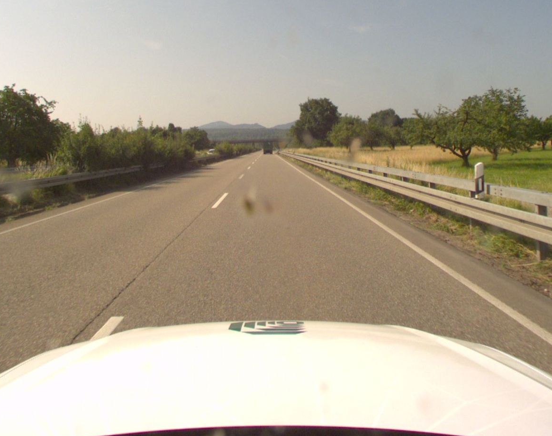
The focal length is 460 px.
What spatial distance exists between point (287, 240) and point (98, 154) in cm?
1321

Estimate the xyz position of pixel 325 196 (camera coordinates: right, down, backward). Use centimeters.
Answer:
(152, -70, -1448)

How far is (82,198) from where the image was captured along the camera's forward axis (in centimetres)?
1571

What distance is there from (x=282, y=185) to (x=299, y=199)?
5193mm

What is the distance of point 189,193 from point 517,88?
251 ft

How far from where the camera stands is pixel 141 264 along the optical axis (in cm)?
614

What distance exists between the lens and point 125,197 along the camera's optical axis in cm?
1475

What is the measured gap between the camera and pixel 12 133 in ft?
157

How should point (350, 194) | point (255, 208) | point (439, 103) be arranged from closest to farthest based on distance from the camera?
point (255, 208) < point (350, 194) < point (439, 103)

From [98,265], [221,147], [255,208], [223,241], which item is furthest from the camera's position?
[221,147]

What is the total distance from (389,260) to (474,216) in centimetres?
191

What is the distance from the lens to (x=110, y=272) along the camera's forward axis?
579 cm

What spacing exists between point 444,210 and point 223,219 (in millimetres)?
4770

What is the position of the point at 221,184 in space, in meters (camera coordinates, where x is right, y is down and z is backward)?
(-2.41, -1.50, -19.94)

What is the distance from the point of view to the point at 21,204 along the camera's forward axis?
13.1 m

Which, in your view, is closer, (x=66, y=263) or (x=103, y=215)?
(x=66, y=263)

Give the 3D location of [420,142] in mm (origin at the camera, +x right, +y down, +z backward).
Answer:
(13163, -6904, -41902)

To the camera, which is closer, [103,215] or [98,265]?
[98,265]

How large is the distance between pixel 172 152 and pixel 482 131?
26.2 metres

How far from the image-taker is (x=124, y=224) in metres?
9.42

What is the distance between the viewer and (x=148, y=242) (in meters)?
7.75

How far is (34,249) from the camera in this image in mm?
7245

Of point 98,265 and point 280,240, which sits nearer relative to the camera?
point 98,265
